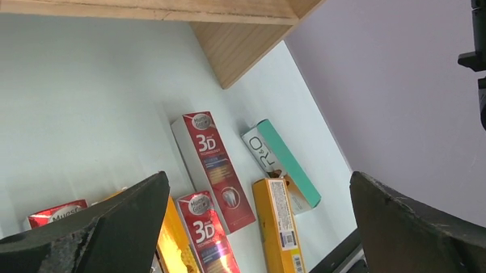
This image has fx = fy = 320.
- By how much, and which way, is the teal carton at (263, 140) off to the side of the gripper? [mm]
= right 6
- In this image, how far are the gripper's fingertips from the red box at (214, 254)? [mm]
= 319
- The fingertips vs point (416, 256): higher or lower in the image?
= higher
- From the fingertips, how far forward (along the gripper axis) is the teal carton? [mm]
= 289
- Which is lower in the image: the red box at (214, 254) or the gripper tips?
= the red box at (214, 254)
